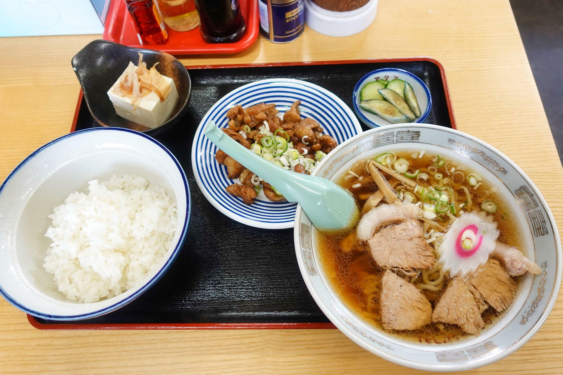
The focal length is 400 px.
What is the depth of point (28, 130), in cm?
46.8
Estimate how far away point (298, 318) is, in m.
0.353
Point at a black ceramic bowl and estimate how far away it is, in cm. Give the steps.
Position in the image: (108, 71)
Edges: (73, 67), (189, 96)
Apparent size = √((189 - 73)² + (96 - 67)²) = 120 px
True size ≈ 13.2 cm
Distance = focal length · true size / apparent size = 400 · 13.2 / 120 = 44.0 cm
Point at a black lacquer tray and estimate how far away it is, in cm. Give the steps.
Position in the image: (230, 247)
Edges: (149, 328), (359, 61)
Apparent size = √((359 - 149)² + (328 - 61)²) = 340 px
True size ≈ 32.1 cm
Distance = focal length · true size / apparent size = 400 · 32.1 / 340 = 37.8 cm
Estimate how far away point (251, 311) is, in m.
0.359
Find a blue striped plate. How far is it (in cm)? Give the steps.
Position in the image: (282, 100)
Edges: (211, 203), (319, 87)
Apparent size = √((319 - 211)² + (203 - 87)²) = 158 px
True size ≈ 16.9 cm
Distance = focal length · true size / apparent size = 400 · 16.9 / 158 = 42.8 cm
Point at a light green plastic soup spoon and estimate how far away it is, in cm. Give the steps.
Position in the image: (294, 185)
Edges: (204, 130), (355, 221)
Apparent size = √((355 - 204)² + (221 - 130)²) = 176 px
True size ≈ 14.7 cm
Distance = focal length · true size / apparent size = 400 · 14.7 / 176 = 33.4 cm
